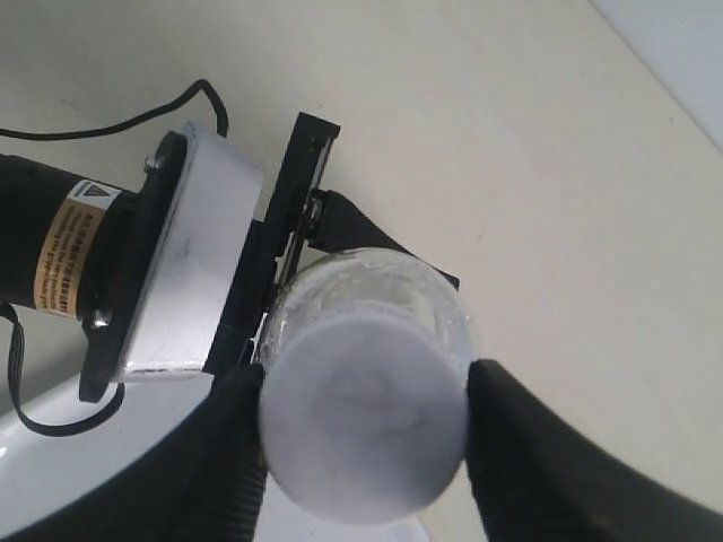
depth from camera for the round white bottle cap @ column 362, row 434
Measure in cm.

roughly 10 cm

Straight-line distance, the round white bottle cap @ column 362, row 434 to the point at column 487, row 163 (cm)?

roughly 29 cm

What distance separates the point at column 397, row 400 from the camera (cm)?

roughly 10 cm

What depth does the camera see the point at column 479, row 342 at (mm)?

roughly 338 mm

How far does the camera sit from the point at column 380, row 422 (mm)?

roughly 104 mm

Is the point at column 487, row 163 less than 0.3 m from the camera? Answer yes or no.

no

